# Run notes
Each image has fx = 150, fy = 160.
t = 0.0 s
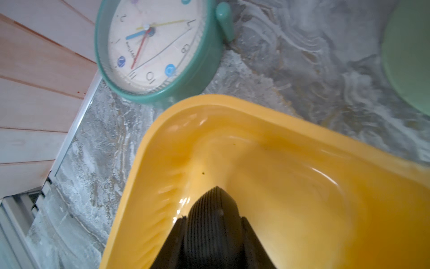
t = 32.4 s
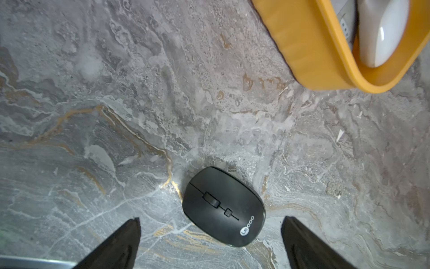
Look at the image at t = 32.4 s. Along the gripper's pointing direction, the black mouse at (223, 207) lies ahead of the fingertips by 0.035 metres.
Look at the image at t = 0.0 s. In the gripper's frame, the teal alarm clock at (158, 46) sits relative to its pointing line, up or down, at 0.095 metres up.
